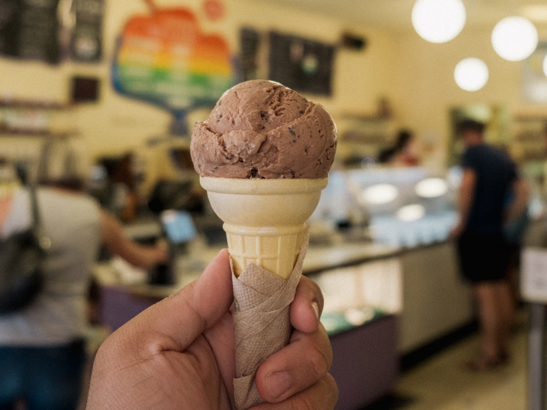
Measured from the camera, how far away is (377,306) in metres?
3.79

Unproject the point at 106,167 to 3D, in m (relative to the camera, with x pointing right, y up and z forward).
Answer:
(-1.86, 0.42, 5.51)

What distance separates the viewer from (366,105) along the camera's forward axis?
9470mm

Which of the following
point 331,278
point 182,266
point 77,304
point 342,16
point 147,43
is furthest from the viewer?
point 342,16

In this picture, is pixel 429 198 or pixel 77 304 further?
pixel 429 198

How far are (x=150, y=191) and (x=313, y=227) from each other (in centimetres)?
273

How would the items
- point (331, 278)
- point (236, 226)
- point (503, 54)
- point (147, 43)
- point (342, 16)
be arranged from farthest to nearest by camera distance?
point (342, 16) > point (147, 43) > point (503, 54) > point (331, 278) > point (236, 226)

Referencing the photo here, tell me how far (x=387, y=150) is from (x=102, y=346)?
8158 millimetres

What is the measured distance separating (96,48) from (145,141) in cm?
123

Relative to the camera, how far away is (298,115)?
0.77 meters

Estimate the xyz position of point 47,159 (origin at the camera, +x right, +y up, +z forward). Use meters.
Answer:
(-2.21, 0.44, 4.82)

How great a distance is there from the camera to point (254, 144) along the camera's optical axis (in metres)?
0.73

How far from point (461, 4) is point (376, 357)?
108 inches

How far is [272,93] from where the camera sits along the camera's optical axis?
0.78 metres

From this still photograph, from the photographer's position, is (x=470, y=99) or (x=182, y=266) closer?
(x=182, y=266)

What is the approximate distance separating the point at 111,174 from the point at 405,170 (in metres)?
3.18

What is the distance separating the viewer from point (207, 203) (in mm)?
4959

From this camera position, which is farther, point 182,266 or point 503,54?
point 503,54

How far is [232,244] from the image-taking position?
0.82 m

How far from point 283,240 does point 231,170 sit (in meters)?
0.14

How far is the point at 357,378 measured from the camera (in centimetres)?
163

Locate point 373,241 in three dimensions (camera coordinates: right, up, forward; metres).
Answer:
(0.84, -0.30, 4.18)

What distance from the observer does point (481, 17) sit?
335 inches
